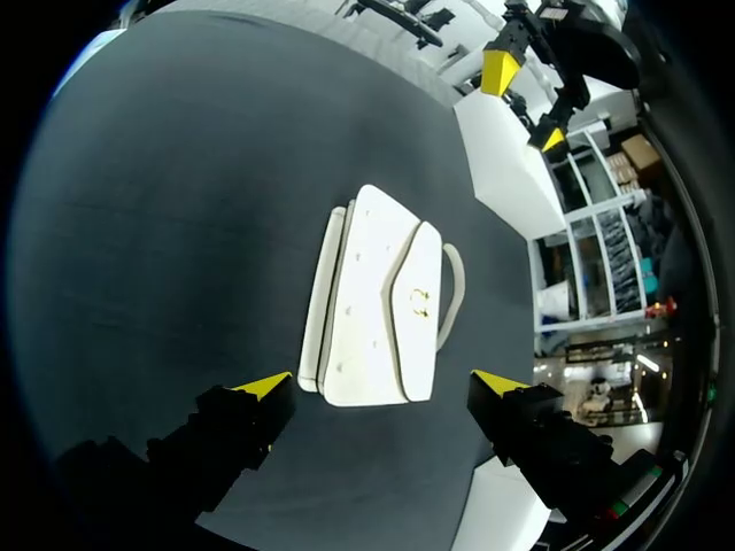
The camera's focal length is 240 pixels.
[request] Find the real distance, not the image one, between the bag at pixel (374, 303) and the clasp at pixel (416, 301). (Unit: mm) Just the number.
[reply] 49
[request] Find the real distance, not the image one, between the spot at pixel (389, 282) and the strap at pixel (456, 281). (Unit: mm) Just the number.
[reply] 190
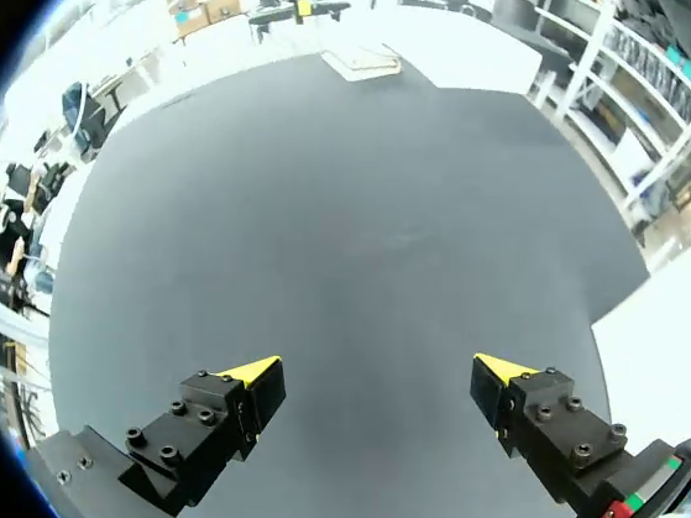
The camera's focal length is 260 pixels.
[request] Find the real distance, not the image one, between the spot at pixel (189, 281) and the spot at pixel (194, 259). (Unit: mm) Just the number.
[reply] 31
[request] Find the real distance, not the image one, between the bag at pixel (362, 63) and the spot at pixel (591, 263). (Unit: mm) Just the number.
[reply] 611
